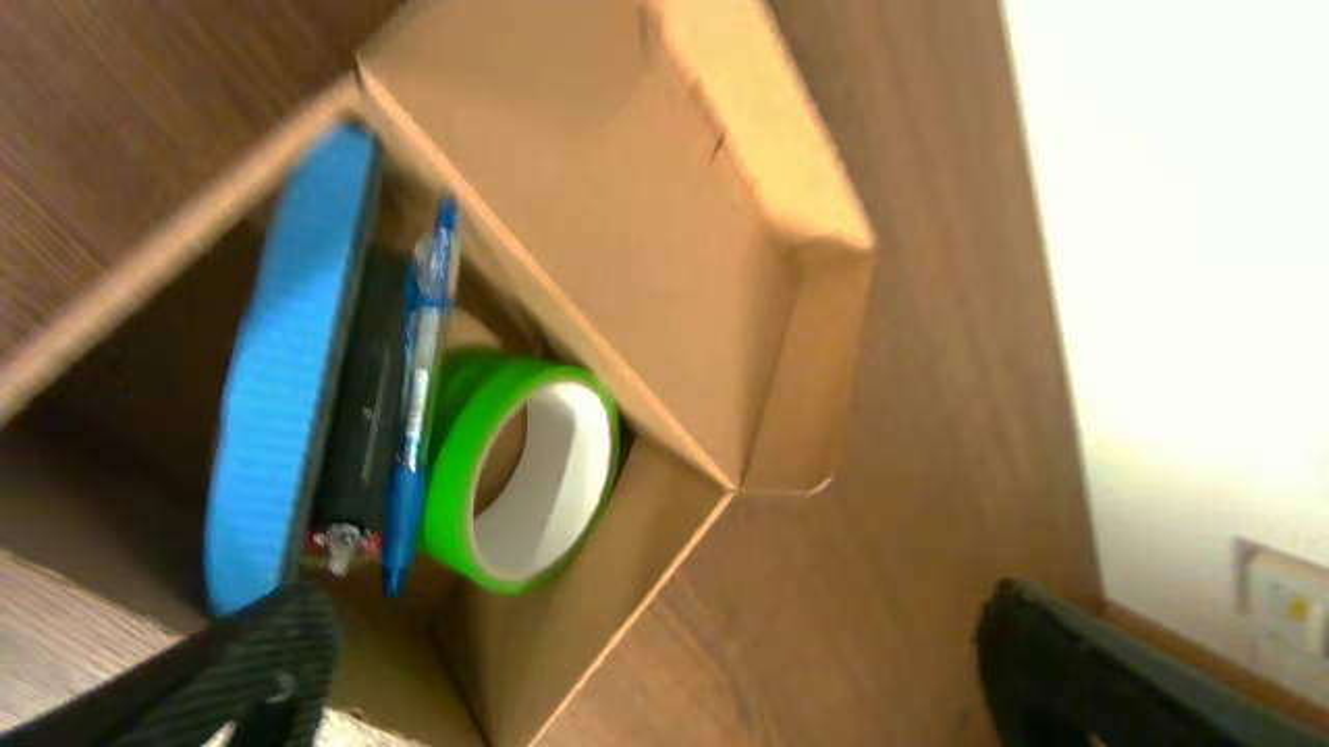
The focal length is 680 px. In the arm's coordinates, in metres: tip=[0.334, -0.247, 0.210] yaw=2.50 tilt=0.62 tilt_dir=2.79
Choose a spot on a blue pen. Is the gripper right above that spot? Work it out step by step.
Blue pen: at (430, 289)
Where the gripper would land: (401, 369)
Gap right in the picture ≈ 0.008 m
Gap up in the picture ≈ 0.026 m
Picture right, in the arm's axes = (cos(yaw), sin(yaw)) = (cos(2.50), sin(2.50)) = (-0.801, 0.598)
Picture up, in the arm's axes = (-sin(yaw), cos(yaw)) = (-0.598, -0.801)
Move = gap right · picture right + gap up · picture up = 0.008 · (-0.801, 0.598) + 0.026 · (-0.598, -0.801) = (-0.022, -0.016) m
Goal = tip + move = (0.334, -0.247) + (-0.022, -0.016) = (0.312, -0.263) m
Length of the move = √((-0.022)² + (-0.016)²) = 0.027 m
Lined up (within 0.02 m)? 0.027 ≥ 0.02, so no
